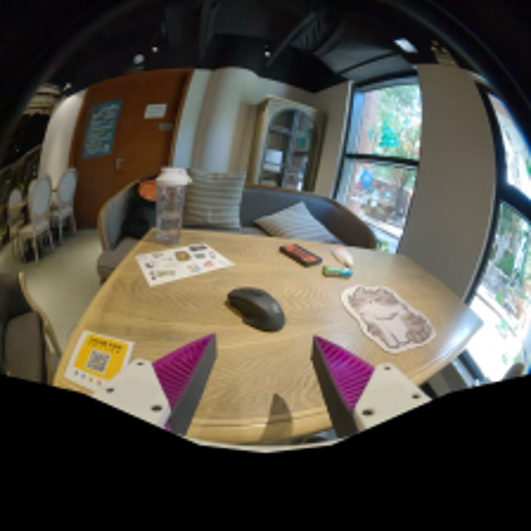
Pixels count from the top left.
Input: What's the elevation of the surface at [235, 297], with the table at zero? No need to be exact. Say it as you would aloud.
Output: one inch
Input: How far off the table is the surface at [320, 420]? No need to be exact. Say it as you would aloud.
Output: zero inches
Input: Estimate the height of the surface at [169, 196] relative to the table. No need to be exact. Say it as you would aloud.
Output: six inches
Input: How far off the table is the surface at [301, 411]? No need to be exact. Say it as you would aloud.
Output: zero inches
